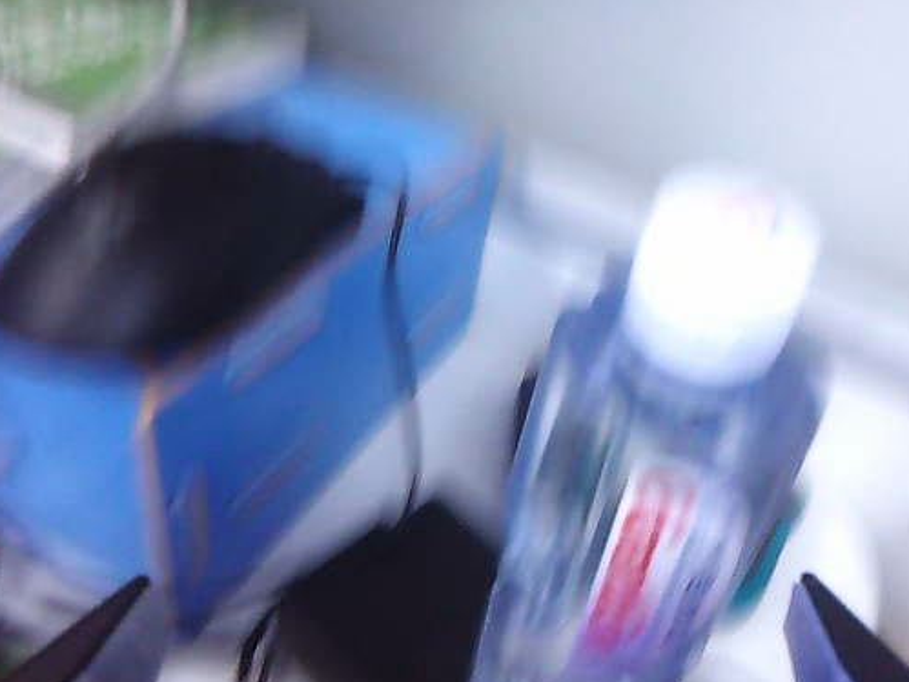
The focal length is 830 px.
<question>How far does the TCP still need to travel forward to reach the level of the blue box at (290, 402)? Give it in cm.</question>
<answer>15.5cm.</answer>
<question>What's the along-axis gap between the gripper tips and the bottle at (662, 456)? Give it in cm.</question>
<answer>5.2cm.</answer>
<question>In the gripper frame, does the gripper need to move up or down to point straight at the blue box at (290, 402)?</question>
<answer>Down.</answer>
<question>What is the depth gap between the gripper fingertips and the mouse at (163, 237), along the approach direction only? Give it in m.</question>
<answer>0.146m.</answer>
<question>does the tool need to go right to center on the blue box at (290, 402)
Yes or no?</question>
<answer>No.</answer>
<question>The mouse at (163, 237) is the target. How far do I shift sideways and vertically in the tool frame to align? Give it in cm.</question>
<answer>10.9cm left; 4.2cm down.</answer>
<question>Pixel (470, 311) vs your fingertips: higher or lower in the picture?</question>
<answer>Higher.</answer>
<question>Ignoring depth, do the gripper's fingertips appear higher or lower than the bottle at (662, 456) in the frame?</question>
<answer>Lower.</answer>
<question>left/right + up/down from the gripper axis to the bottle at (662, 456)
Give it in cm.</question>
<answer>2.8cm right; 3.3cm down.</answer>
